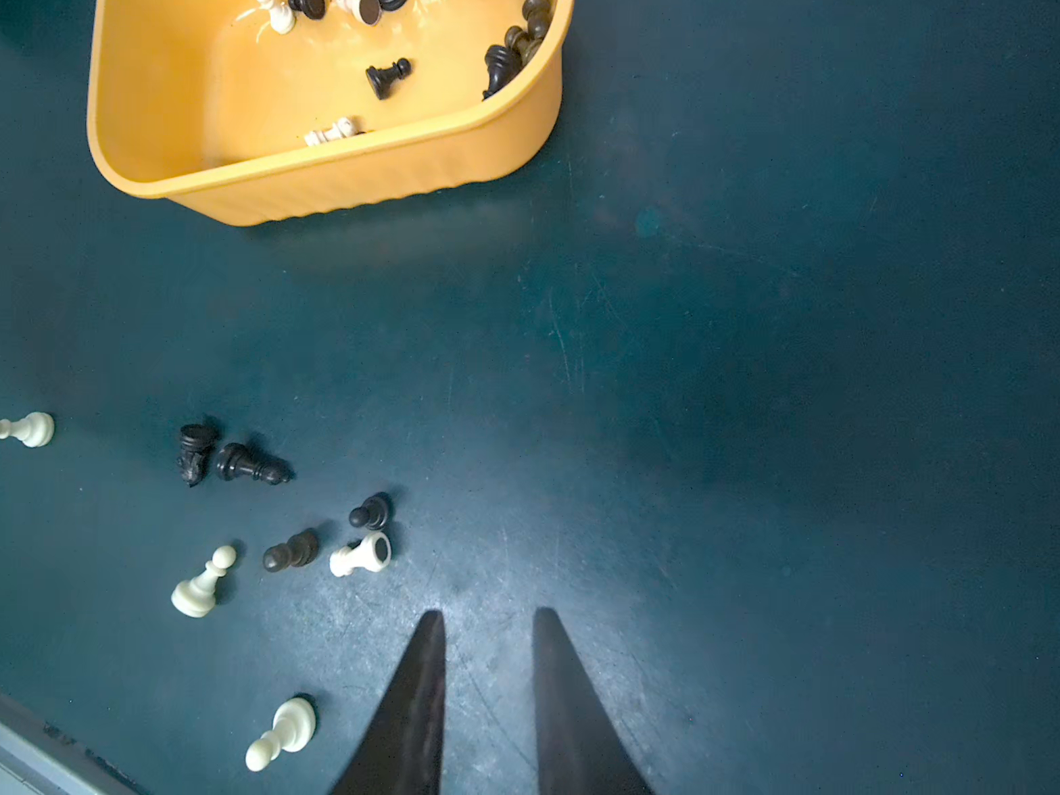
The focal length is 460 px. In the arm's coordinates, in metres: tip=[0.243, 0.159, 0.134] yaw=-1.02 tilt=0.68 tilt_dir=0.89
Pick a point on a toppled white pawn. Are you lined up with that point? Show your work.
Toppled white pawn: at (18, 427)
Where the gripper would land, going straight down: (547, 545)
Offset right in the picture: about -0.336 m
Offset up in the picture: about 0.055 m
Picture right, in the arm's axes = (cos(yaw), sin(yaw)) = (cos(-1.02), sin(-1.02)) = (0.523, -0.852)
Picture up, in the arm's axes = (-sin(yaw), cos(yaw)) = (0.852, 0.523)
Move = offset right * picture right + offset up * picture up = -0.336 * (0.523, -0.852) + 0.055 * (0.852, 0.523) = (-0.129, 0.315) m
New position = tip + move = (0.243, 0.159) + (-0.129, 0.315) = (0.114, 0.474) m
Distance to move = sqrt((-0.129)^2 + 0.315^2) = 0.340 m
Lined up (within 0.02 m)? 0.340 >= 0.02, so no
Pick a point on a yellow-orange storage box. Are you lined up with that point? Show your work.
Yellow-orange storage box: at (349, 185)
Where the gripper would land, going straight down: (547, 545)
Offset right in the picture: about -0.088 m
Offset up in the picture: about 0.159 m
Picture right, in the arm's axes = (cos(yaw), sin(yaw)) = (cos(-1.02), sin(-1.02)) = (0.523, -0.852)
Picture up, in the arm's axes = (-sin(yaw), cos(yaw)) = (0.852, 0.523)
Move = offset right * picture right + offset up * picture up = -0.088 * (0.523, -0.852) + 0.159 * (0.852, 0.523) = (0.089, 0.158) m
New position = tip + move = (0.243, 0.159) + (0.089, 0.158) = (0.332, 0.317) m
Distance to move = sqrt(0.089^2 + 0.158^2) = 0.181 m
Lined up (within 0.02 m)? 0.181 >= 0.02, so no
